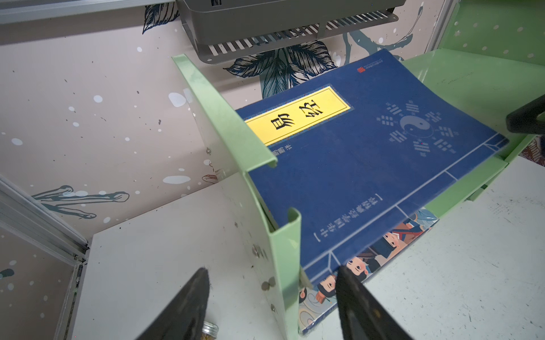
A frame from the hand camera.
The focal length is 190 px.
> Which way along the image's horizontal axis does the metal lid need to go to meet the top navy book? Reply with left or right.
Right
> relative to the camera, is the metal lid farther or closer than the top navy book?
Farther
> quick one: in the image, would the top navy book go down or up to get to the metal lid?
Down
